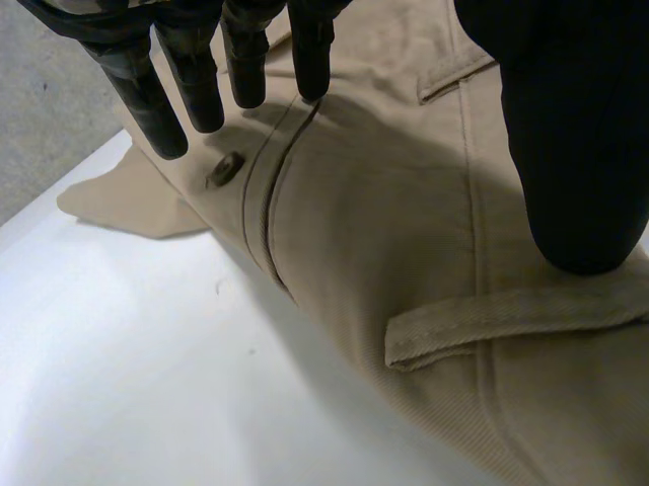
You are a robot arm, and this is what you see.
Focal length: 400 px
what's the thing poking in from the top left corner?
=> it's a black robotic hand with several segmented fingers.
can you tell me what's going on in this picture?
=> a black robot hand is reaching over a tan piece of clothing with seams and a button, lying on a white surface with a grey floor off to the side.
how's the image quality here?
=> it's a bit soft and grainy, with the white surface looking quite bright and shadows falling across the fabric.
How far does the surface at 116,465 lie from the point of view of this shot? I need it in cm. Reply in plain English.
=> About 15.5 centimetres from the camera.
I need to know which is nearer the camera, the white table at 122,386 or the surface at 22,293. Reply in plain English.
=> It looks like the white table at 122,386 is nearer.
